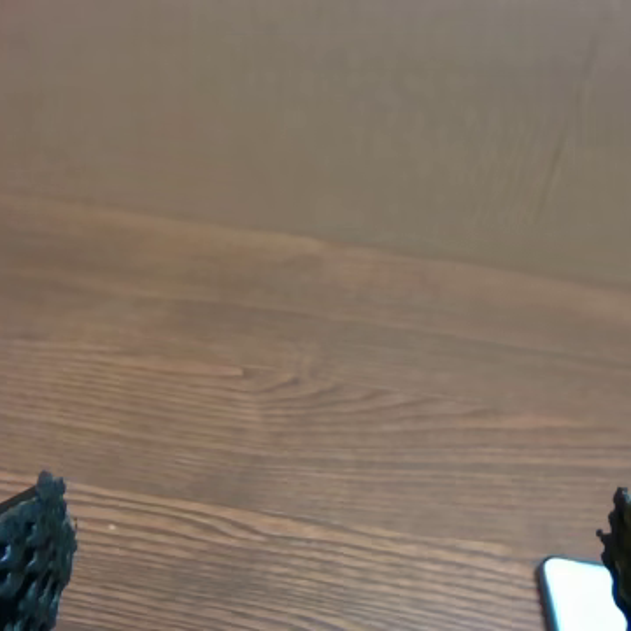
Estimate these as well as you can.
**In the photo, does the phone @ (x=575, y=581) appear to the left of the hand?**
Nope

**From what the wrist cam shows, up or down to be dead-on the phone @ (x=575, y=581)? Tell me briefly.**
In the wrist camera frame, the gripper points at the phone @ (x=575, y=581) by going down.

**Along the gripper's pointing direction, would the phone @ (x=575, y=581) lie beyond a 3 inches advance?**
Yep

